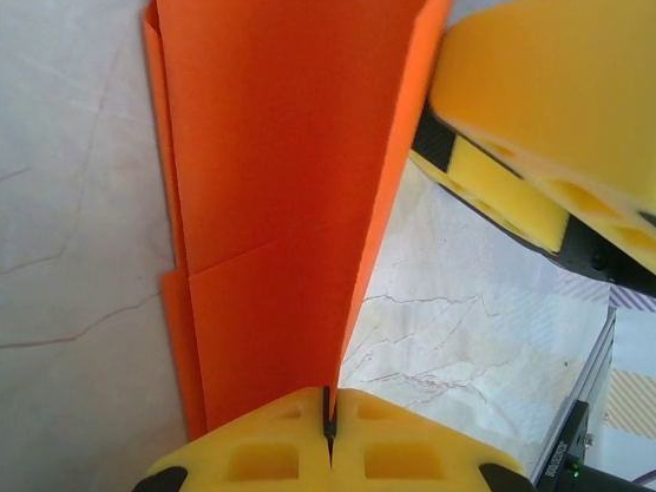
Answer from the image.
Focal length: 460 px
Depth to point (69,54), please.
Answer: The depth is 60 mm.
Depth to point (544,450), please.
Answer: The depth is 338 mm.
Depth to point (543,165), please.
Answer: The depth is 68 mm.
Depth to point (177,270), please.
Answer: The depth is 77 mm.
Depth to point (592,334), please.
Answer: The depth is 457 mm.
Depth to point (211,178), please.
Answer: The depth is 76 mm.
